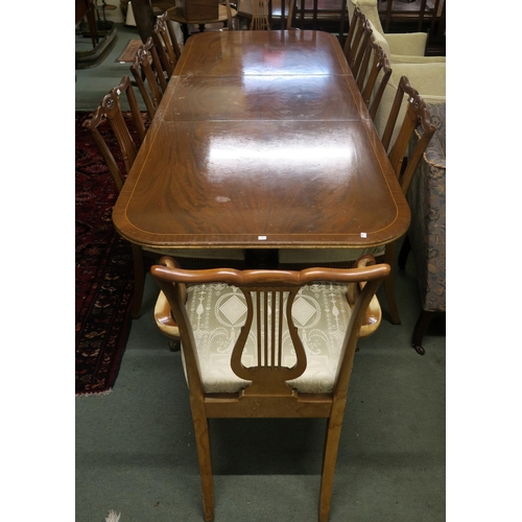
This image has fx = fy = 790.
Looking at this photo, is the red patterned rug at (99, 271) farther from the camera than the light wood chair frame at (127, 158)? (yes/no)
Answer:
Yes.
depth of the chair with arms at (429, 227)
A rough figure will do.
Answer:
3.0 m.
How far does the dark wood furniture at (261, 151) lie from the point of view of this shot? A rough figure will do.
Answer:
3.0 m.
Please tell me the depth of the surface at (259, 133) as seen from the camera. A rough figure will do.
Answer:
3.1 m.
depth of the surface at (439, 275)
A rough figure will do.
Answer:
3.0 m.
